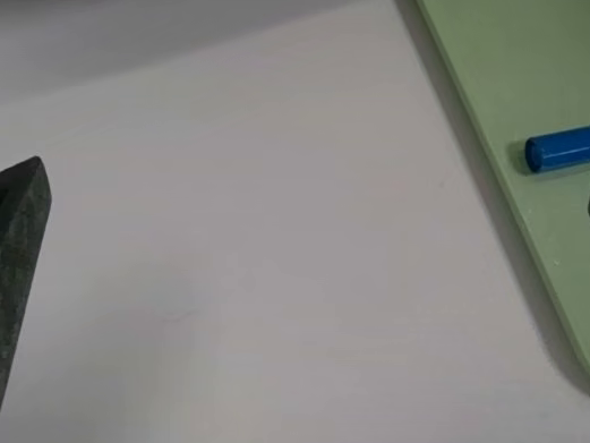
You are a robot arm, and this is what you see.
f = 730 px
lens-to-spot at pixel <544, 171> distance	324 mm.
the spot at pixel <179, 431>-the spot at pixel <162, 61> closer to camera	The spot at pixel <179, 431>.
real distance the spot at pixel <564, 245> to the spot at pixel <343, 355>	107 mm.
